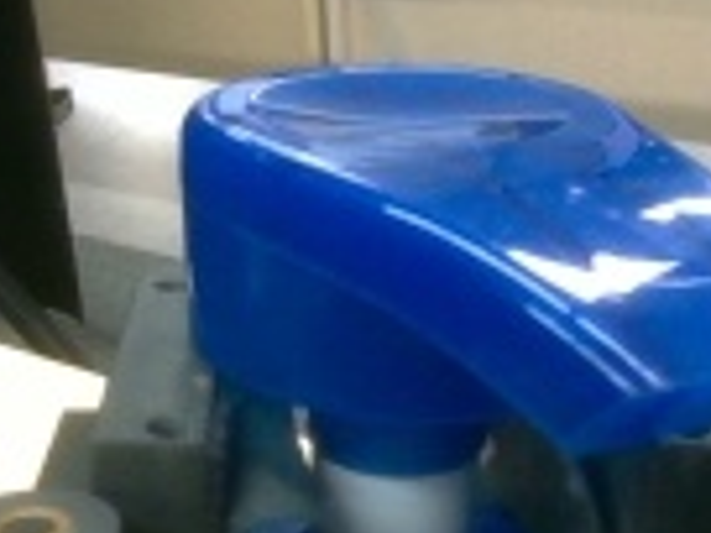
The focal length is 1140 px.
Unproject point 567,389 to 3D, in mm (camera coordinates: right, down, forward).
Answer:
(11, 7, 62)

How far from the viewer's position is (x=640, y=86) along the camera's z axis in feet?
4.876

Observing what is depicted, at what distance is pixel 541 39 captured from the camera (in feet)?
4.985

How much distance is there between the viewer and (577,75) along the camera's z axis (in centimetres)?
152.1

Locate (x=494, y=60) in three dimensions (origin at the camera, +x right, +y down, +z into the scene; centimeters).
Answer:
(18.6, -28.2, 157.0)

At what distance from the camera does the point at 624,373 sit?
0.201 feet

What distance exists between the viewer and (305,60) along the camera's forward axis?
68.26 inches

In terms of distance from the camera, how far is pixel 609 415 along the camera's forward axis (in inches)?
2.42

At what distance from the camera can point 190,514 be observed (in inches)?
2.95

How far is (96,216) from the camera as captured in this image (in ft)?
6.802

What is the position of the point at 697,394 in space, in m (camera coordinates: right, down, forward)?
(0.018, 0.007, 0.062)

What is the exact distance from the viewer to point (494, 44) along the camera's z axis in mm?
1558
